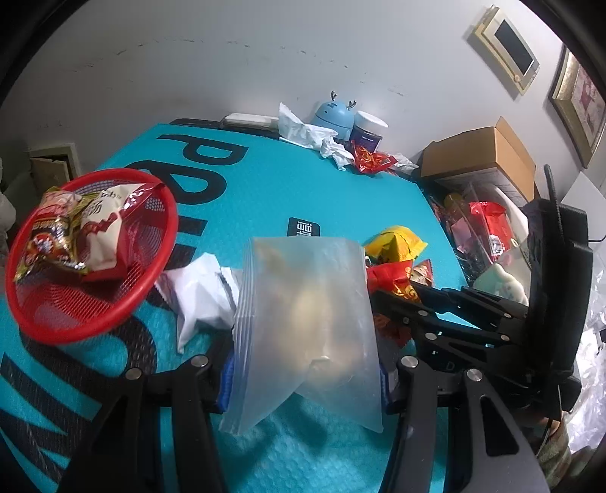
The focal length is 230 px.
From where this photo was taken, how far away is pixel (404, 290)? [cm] Pixel (404, 290) sits about 17.6 cm away.
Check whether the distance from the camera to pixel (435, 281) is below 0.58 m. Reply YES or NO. YES
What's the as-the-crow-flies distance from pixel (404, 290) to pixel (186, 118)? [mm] About 548 mm, straight-line.
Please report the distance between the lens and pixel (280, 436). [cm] It's 12.8 cm away.
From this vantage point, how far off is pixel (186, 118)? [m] Depth: 0.419 m.
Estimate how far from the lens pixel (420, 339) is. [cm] The depth is 11.2 cm.
